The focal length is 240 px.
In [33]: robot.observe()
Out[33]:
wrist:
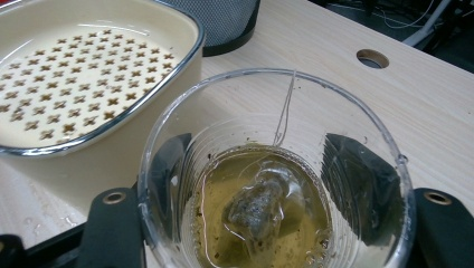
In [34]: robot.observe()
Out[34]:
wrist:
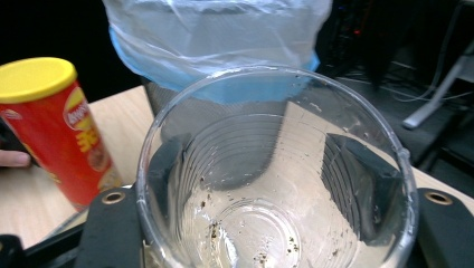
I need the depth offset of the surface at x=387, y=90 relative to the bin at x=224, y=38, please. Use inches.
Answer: About 64.6 in further away.
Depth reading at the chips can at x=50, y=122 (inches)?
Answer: 8.5 in from the camera.
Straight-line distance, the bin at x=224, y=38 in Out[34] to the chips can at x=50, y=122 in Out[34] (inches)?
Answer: Somewhere around 6.8 in.
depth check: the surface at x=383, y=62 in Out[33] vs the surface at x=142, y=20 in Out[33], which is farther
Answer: The surface at x=383, y=62 in Out[33] lies farther out.
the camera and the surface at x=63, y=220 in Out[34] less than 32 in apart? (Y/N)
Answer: Y
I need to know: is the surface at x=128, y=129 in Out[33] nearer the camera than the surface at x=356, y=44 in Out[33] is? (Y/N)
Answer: Y
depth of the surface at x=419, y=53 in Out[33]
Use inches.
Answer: Approximately 15.1 in.
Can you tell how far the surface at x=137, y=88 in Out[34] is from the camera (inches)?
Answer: 23.4 in.
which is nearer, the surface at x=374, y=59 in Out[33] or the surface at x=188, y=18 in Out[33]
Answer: The surface at x=188, y=18 in Out[33] is closest.
